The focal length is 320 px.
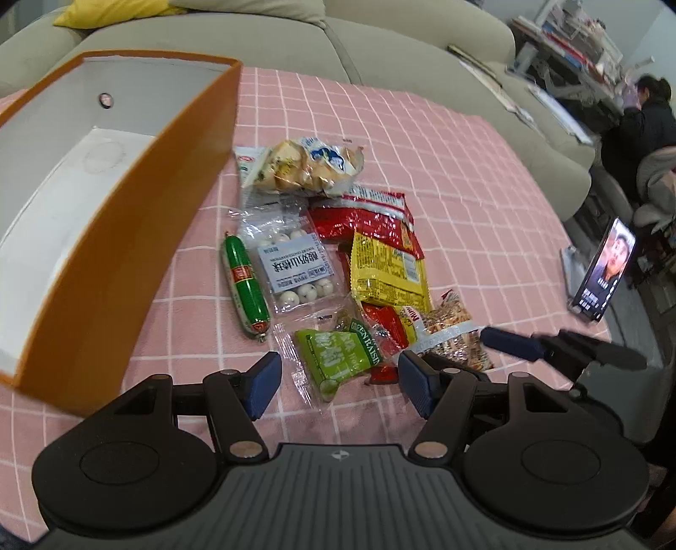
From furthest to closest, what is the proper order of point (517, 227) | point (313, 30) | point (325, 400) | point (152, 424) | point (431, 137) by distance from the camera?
1. point (313, 30)
2. point (431, 137)
3. point (517, 227)
4. point (325, 400)
5. point (152, 424)

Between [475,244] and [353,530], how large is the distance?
379 mm

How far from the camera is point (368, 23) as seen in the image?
868 millimetres

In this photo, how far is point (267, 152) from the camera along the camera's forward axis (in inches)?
11.43

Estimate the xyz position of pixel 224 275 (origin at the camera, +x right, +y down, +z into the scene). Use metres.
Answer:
(-0.095, -0.006, 0.248)

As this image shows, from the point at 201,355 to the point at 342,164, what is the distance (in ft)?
0.682

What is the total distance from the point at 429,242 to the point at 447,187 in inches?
4.89

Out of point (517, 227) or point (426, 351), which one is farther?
point (517, 227)

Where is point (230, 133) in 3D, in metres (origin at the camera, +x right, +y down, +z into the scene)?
(-0.112, -0.153, 0.285)

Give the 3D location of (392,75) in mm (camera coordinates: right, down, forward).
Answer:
(121, -471, 600)

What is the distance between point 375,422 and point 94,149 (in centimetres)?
41.8

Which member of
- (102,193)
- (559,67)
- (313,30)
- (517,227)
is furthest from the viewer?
(559,67)

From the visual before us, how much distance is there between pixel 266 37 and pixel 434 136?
1.476 feet

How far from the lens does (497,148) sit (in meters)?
0.553

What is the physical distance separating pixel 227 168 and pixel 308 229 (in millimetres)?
126

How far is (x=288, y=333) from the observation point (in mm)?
243

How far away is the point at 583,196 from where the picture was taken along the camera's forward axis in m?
0.951

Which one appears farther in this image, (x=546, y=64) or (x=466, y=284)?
(x=546, y=64)

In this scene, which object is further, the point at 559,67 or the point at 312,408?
the point at 559,67

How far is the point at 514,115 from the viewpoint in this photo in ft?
2.460

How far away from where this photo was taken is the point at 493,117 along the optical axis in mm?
686

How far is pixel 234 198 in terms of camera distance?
0.948 ft

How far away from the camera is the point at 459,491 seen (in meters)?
0.046
